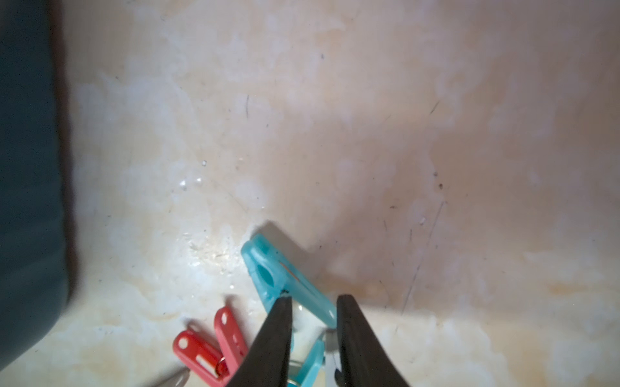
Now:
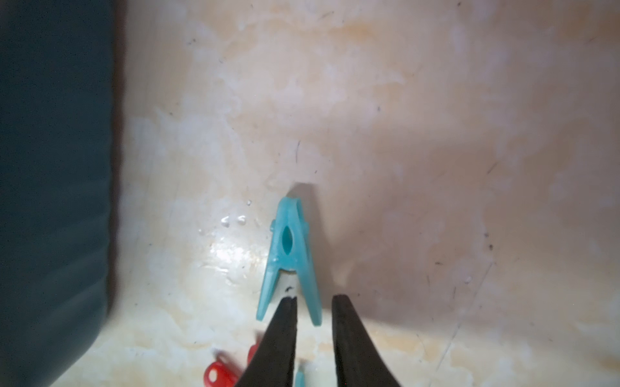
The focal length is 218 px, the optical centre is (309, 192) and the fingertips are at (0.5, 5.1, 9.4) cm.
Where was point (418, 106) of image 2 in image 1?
[359, 51]
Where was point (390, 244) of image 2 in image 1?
[346, 192]
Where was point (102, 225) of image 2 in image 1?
[52, 195]
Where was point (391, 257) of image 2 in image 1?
[348, 206]
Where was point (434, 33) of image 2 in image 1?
out of view
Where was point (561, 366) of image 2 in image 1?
[515, 296]
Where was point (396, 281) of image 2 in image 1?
[355, 230]
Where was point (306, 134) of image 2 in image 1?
[254, 88]
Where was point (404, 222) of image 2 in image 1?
[357, 169]
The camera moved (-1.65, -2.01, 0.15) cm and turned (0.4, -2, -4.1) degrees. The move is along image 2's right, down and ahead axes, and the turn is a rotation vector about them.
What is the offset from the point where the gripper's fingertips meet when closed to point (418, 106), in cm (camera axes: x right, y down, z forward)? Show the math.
Match in image 1: (359, 51)
Lens distortion: small
With the camera's turn undone = (359, 51) rotated by (-0.4, 2, 4.1) degrees = (377, 56)
Disparity in y = 56 - 106 = -50 px
Pixels from centre = 56 - 192 = -136 px
Depth = (focal length × move down - pixels from centre × move ahead) / disparity = (218 × (-2.01) - (-136) × 0.15) / (-50) = (-438.18 - (-20.4)) / (-50) = -417.78 / (-50) = 8.4 cm
Right of the camera ≈ 4.2 cm
Down from the camera ≈ -3.1 cm
Offset = (right, down, depth) - fingertips = (4.2, -3.1, 8.4) - (0.5, 5.1, 9.4) = (3.7, -8.2, -1.0) cm
If I closed now, would that point be between the fingertips? no
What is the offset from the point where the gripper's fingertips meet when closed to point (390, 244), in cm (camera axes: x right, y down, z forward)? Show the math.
Match in image 1: (346, 192)
Lens distortion: small, but non-square pixels can throw off triangulation
Estimated depth ≈ 10.0 cm
Right of the camera ≈ 3.7 cm
Down from the camera ≈ 2.2 cm
Offset = (right, down, depth) - fingertips = (3.7, 2.2, 10.0) - (0.5, 5.1, 9.4) = (3.2, -2.9, 0.6) cm
If I closed now, would that point be between the fingertips? no
